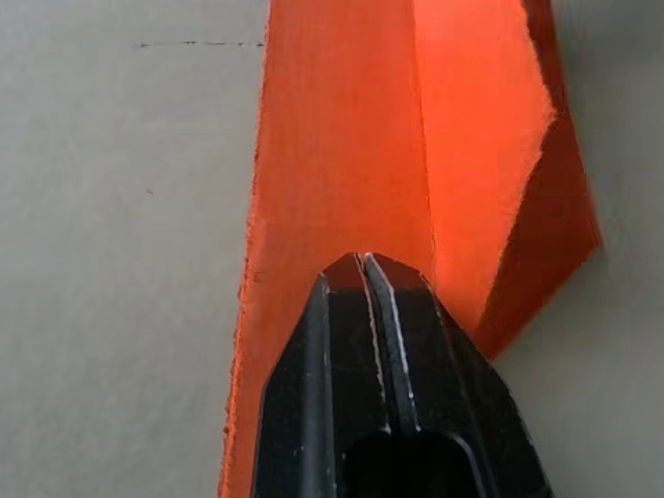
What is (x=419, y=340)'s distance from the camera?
0.068 metres

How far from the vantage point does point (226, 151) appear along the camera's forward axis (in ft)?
0.376

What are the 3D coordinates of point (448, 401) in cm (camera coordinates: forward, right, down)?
(6.2, 1.3, 1.7)

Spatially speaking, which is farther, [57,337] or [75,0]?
[75,0]

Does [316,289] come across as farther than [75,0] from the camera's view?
No

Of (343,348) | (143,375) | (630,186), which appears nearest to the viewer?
(343,348)

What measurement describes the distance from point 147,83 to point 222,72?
17mm

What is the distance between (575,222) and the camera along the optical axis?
0.360ft

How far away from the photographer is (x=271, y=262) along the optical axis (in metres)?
0.103

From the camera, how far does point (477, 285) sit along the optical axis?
0.095m

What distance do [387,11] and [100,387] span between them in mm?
108

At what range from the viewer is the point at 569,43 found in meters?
0.136

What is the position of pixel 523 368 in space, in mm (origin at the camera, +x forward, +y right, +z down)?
(96, 33, 21)

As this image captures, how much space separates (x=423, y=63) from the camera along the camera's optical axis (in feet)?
0.420

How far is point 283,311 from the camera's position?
99 mm

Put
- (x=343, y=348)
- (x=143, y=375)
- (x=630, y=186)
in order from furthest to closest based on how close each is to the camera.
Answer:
(x=630, y=186)
(x=143, y=375)
(x=343, y=348)

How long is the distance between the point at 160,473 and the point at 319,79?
8.7cm

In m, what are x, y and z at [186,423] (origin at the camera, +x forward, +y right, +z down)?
(0.089, -0.024, 0.028)

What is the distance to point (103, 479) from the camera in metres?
0.085

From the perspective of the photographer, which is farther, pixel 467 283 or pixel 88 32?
pixel 88 32

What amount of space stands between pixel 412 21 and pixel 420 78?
19 mm

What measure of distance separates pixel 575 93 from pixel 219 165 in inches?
3.33

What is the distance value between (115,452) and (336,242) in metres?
0.053
